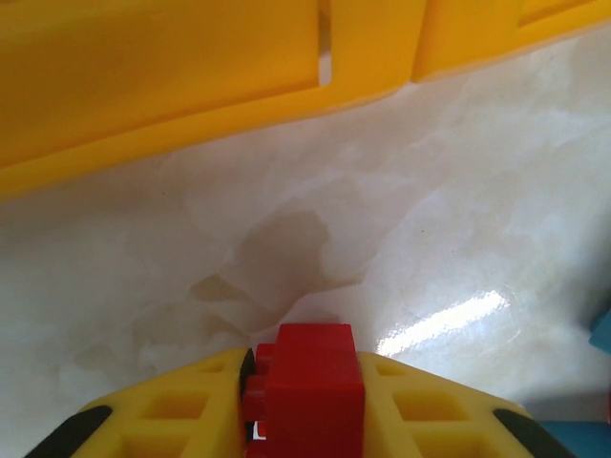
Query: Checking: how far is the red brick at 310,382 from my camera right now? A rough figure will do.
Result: About 7 cm from the camera.
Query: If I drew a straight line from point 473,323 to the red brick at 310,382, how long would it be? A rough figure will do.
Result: About 6 cm apart.
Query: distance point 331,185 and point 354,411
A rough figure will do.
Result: Close to 5 cm.
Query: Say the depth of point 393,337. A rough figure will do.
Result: Close to 11 cm.
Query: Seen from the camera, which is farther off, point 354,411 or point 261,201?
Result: Point 261,201 sits farther back.
